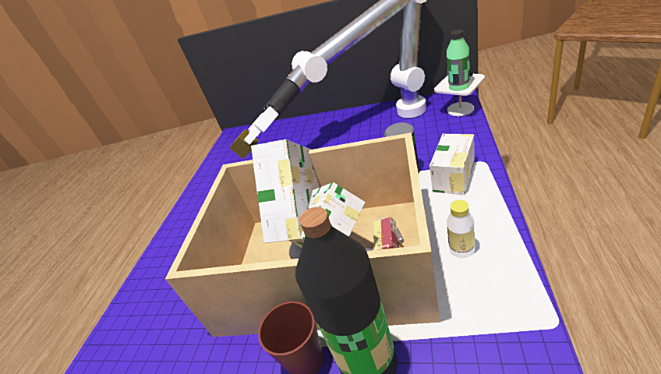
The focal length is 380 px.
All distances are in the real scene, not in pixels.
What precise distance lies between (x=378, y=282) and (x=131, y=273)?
0.63m

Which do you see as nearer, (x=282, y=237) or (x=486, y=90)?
(x=282, y=237)

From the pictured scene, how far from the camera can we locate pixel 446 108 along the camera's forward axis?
109.2 centimetres

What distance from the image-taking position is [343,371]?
525 mm

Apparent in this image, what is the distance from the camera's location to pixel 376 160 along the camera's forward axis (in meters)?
0.76

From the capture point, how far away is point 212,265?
69.0cm

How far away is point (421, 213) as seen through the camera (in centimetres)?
55.2

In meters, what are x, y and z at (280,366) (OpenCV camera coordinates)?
(-0.081, 0.289, 0.605)

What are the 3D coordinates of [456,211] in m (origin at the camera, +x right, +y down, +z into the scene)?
(0.208, 0.041, 0.622)

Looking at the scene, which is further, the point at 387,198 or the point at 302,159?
the point at 387,198

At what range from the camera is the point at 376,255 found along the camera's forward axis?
0.51 meters

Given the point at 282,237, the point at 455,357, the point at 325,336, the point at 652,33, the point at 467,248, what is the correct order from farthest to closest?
the point at 652,33 > the point at 467,248 > the point at 282,237 > the point at 455,357 > the point at 325,336

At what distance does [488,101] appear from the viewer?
7.343ft

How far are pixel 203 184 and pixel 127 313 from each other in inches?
16.70

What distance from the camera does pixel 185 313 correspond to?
74.0 cm

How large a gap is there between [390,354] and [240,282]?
24.0cm

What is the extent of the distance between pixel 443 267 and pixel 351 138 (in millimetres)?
530
